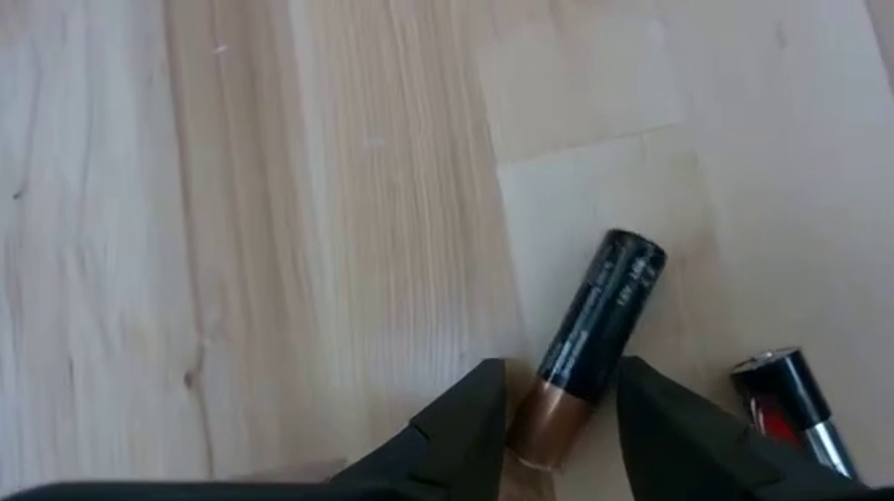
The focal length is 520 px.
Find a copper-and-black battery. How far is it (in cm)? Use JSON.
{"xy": [582, 355], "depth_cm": 10.4}
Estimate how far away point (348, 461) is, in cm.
11.6
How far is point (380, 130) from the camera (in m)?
0.123
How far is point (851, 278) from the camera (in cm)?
10.9
